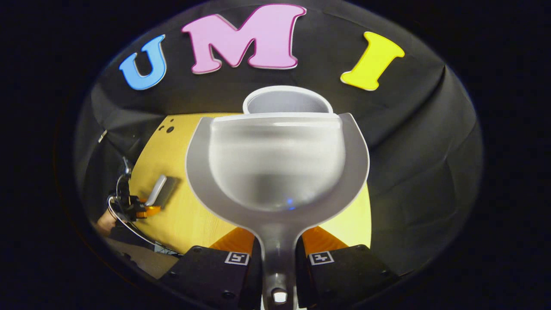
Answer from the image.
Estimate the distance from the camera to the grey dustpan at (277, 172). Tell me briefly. Estimated at 15.8 centimeters.
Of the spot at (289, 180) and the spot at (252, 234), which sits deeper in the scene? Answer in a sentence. The spot at (289, 180) is farther.
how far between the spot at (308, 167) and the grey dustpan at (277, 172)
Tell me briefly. About 3.6 centimeters.
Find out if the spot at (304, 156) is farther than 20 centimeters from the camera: No
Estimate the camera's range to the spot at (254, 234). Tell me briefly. 9.6 centimeters, roughly.
